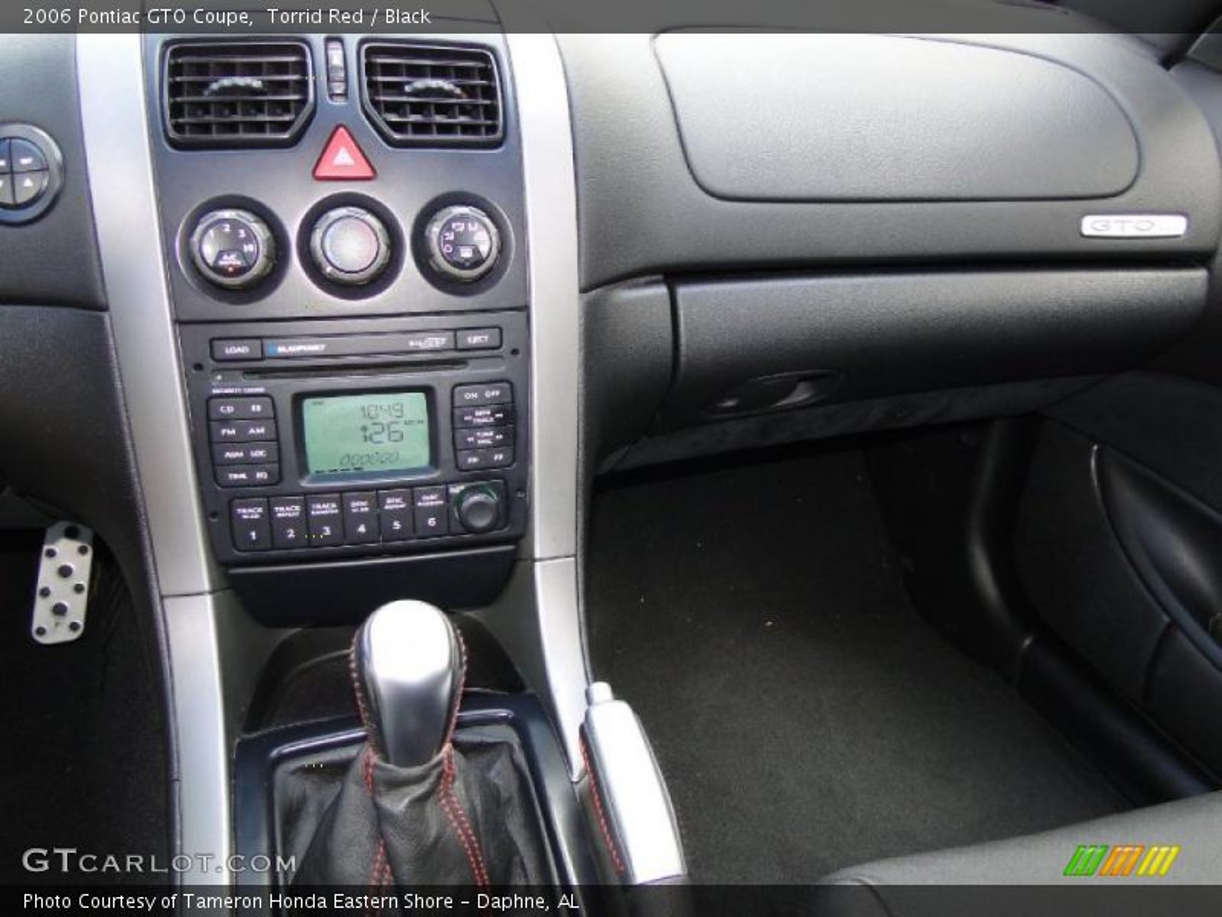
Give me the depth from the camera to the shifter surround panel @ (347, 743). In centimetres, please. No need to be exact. 96 centimetres
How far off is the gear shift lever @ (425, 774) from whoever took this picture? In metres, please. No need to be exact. 0.84 metres
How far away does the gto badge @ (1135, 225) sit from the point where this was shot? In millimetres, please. 1123 millimetres
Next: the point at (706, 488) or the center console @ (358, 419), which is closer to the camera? The center console @ (358, 419)
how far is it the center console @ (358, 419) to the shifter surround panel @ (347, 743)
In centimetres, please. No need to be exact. 17 centimetres
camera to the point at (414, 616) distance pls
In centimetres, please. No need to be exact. 81 centimetres
